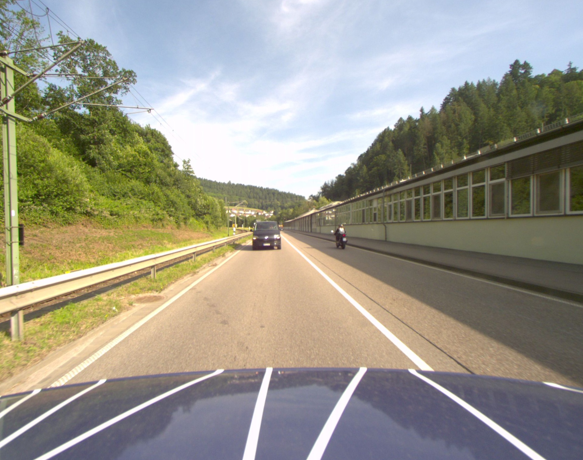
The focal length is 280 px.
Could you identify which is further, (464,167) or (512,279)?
(464,167)

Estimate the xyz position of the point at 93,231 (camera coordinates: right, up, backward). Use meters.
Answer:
(-15.45, -0.10, -20.30)

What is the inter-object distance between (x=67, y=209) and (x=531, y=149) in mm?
25689

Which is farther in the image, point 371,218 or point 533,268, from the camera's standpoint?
point 371,218

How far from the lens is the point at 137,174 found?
1762 inches

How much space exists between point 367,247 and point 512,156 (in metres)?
8.43

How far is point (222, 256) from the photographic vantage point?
580 inches

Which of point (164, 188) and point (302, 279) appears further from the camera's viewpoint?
point (164, 188)

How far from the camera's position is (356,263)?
11.7m

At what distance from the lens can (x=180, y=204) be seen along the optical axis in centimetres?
4252

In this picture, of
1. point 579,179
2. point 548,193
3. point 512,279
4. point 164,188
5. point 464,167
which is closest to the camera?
point 512,279

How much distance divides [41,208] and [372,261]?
65.8 ft

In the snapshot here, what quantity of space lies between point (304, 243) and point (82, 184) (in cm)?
1861

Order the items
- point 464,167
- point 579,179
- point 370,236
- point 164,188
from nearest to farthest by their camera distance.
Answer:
point 579,179 → point 464,167 → point 370,236 → point 164,188

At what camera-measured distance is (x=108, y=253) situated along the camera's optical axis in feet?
58.7

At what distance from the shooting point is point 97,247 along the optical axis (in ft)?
58.1

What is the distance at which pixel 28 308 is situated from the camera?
10.9ft

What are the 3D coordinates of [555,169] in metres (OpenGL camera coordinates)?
(8.11, 1.88, -9.35)

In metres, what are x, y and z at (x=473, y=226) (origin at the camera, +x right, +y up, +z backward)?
(7.97, 0.15, -13.07)

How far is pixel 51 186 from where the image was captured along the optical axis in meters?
16.4

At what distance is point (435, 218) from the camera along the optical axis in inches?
627

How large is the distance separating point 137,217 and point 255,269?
937 inches

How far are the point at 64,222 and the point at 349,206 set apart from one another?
26939 mm
